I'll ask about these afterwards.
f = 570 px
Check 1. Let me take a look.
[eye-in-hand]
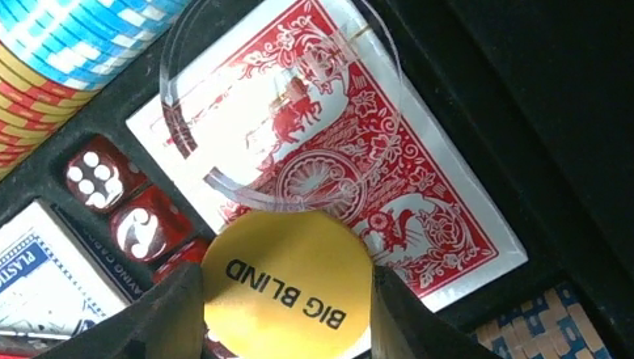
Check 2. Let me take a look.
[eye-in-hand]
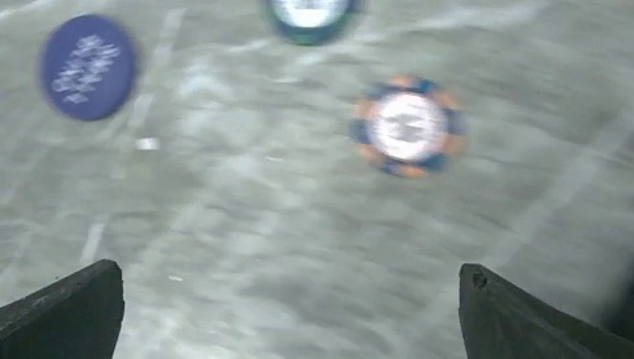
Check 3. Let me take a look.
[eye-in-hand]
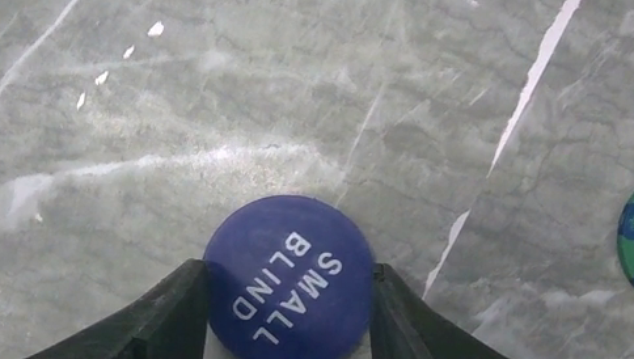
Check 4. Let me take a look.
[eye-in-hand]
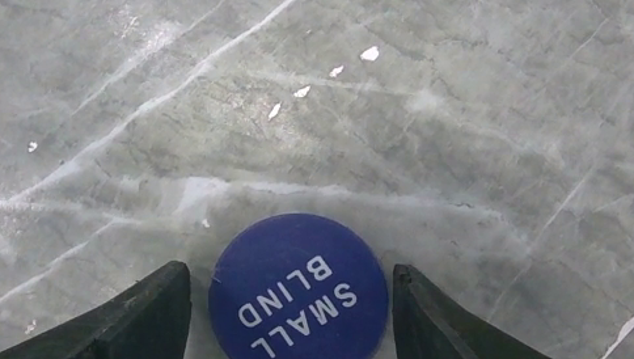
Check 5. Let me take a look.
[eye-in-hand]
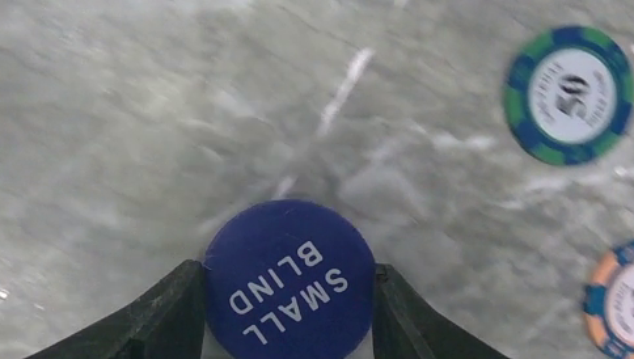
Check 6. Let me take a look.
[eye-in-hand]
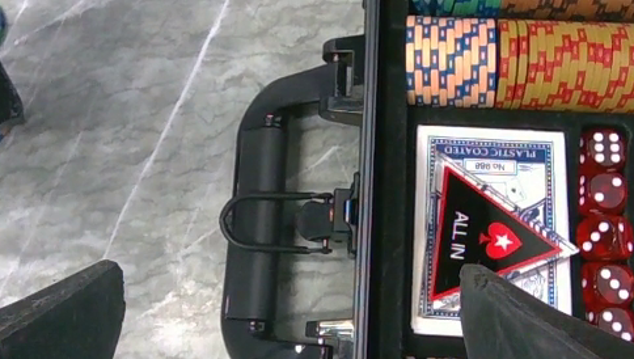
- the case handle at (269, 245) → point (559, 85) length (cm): 14.2
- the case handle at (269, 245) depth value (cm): 24.7
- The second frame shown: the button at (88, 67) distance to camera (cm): 25.8
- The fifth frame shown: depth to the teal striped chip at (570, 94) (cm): 16.5
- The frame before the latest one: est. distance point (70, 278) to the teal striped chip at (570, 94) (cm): 14.8
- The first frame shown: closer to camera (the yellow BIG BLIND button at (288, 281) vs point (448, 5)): point (448, 5)
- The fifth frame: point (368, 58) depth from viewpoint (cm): 15.7
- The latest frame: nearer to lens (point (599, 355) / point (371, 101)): point (599, 355)
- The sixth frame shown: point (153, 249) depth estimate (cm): 27.4
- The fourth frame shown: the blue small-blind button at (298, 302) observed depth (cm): 14.8
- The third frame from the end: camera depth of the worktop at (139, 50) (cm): 15.4
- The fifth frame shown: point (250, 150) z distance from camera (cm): 15.4
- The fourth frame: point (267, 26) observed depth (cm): 15.3
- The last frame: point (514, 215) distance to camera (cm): 23.8
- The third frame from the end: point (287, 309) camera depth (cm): 14.8
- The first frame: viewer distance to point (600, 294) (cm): 12.8
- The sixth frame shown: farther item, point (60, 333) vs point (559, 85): point (559, 85)
